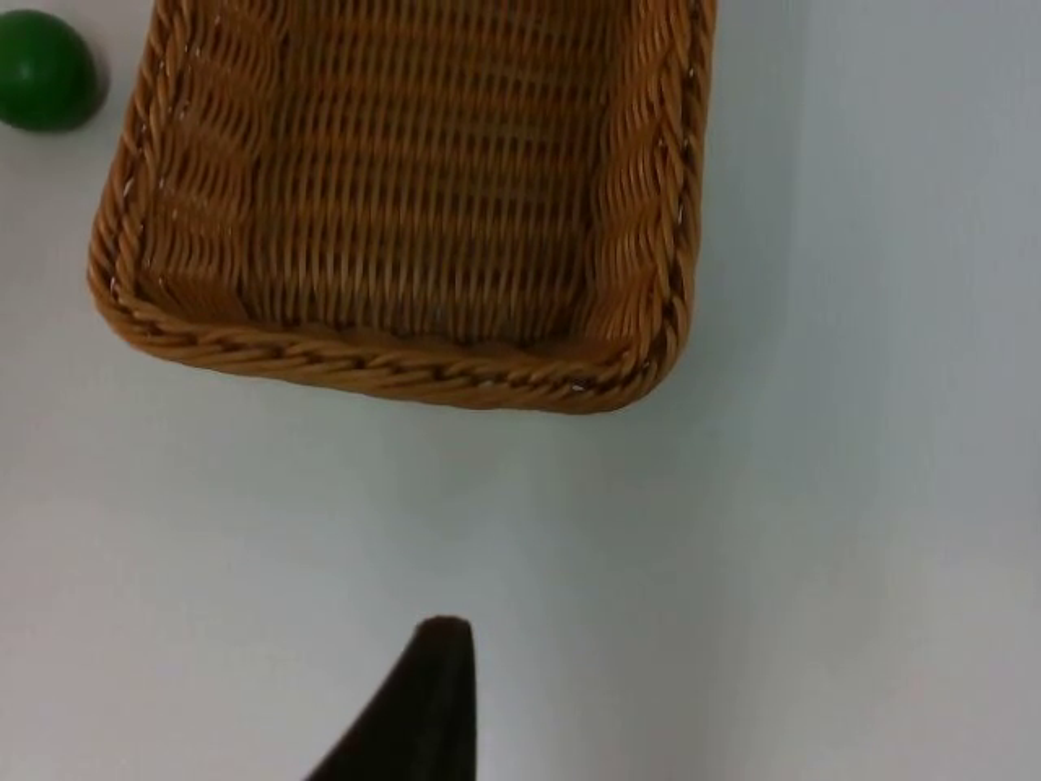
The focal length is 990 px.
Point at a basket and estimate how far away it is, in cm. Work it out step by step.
Position in the image: (392, 365)
Edge pixels: (105, 181), (702, 210)
Size in the image = √((702 − 105)² + (210 − 181)²) = 598 px
Physical size ≈ 19.9 cm
Depth = focal length × physical size ÷ size in the image = 990 × 19.9 ÷ 598 = 32.9 cm
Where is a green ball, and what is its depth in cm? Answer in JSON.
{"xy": [44, 69], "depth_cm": 37.1}
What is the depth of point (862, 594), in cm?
36.4
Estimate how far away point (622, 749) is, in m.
0.353
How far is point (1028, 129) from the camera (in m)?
0.403
